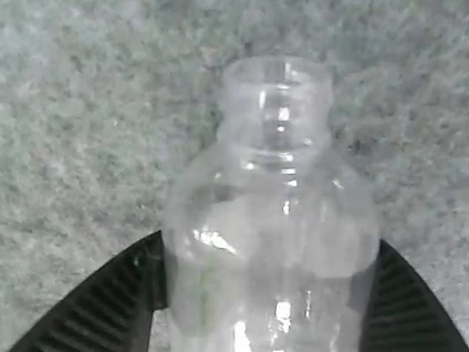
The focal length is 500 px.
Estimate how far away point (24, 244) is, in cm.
13.4
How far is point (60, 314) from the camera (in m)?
0.10
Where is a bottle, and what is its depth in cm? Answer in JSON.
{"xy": [272, 236], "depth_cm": 11.4}
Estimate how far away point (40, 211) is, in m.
0.13
